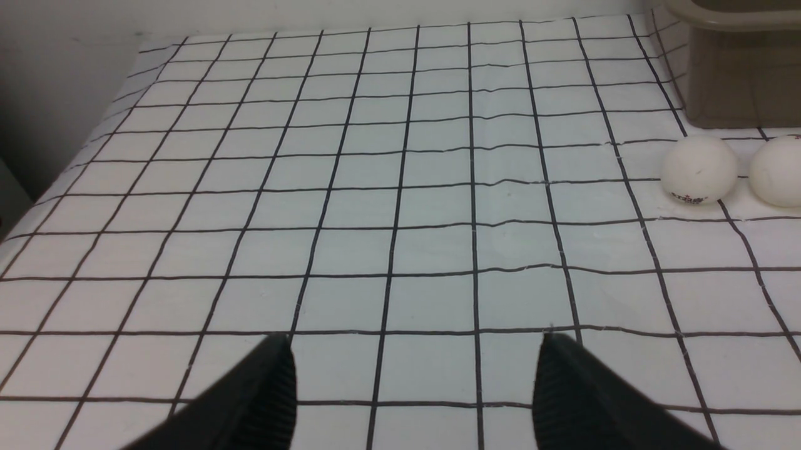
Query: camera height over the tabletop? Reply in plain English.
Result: The camera is 23.0 cm above the tabletop.
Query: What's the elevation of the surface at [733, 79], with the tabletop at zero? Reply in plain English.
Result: Measured up from the tabletop, the surface at [733, 79] is at 4.3 cm.
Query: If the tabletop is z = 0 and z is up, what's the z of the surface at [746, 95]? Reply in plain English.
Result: Relative to the tabletop, the height of the surface at [746, 95] is 3.0 cm.
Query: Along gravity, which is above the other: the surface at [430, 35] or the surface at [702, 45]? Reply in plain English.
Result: The one that's higher is the surface at [702, 45].
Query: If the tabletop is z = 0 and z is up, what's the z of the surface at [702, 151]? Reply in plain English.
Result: Measured up from the tabletop, the surface at [702, 151] is at 3.4 cm.
